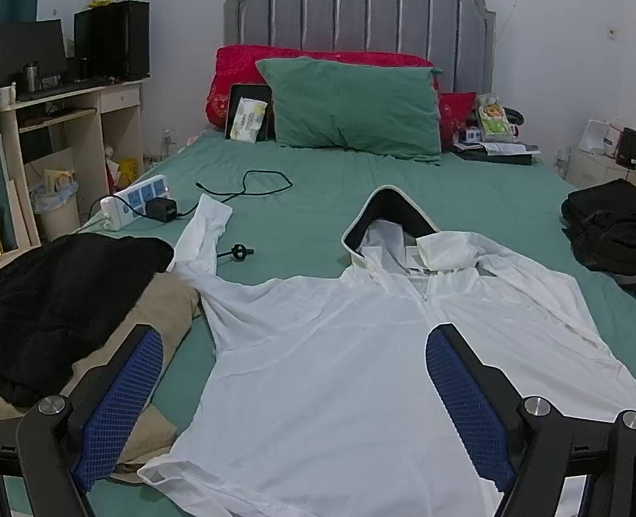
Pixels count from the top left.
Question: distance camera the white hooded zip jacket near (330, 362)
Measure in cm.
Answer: Close to 43.6 cm.

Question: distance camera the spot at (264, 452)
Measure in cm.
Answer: Close to 32.2 cm.

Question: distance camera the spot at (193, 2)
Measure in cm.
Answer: Close to 158.8 cm.

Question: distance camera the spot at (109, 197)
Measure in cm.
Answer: Close to 67.4 cm.

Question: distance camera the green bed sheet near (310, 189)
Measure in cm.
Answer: Close to 97.4 cm.

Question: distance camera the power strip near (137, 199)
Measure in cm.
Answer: Close to 74.1 cm.

